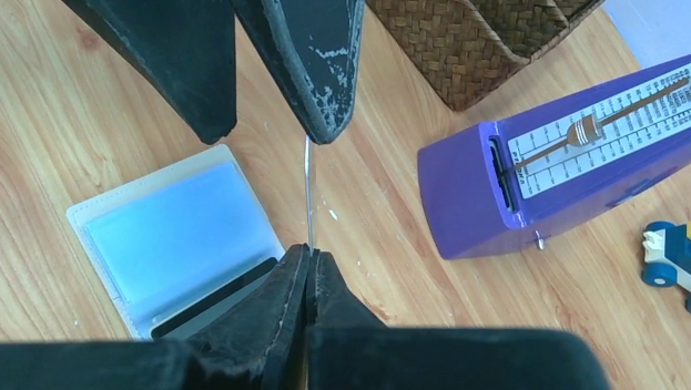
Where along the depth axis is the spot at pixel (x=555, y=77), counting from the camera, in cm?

Maybe 51.6cm.

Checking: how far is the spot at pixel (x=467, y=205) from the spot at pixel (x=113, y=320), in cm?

About 24.0cm.

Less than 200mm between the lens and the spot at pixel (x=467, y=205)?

No.

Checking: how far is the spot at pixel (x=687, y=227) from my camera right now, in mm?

Maybe 448mm.

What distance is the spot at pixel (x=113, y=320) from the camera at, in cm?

The camera is 25.6cm from the spot at pixel (x=113, y=320).

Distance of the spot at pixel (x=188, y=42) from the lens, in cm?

Roughly 14.9cm from the viewpoint.

